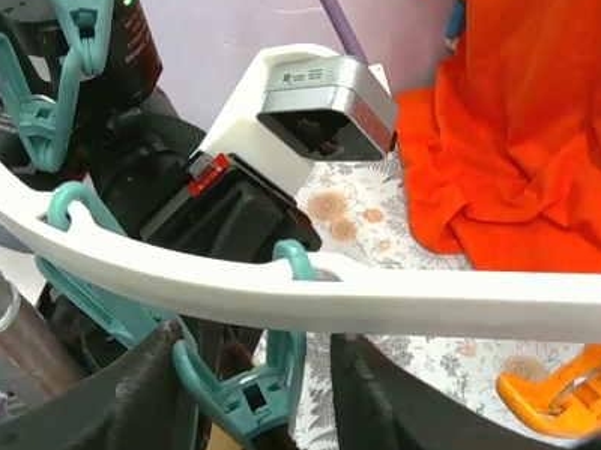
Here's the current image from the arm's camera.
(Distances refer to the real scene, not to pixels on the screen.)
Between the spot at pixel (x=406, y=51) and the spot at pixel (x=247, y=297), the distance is 72 cm.
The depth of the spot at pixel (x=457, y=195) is 64 cm.
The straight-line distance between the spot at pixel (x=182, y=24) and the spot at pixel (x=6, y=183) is 59 cm.
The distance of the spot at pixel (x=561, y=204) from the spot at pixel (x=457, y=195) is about 10 cm.
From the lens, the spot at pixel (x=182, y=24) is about 67 cm away.
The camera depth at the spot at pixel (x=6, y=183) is 13 cm.
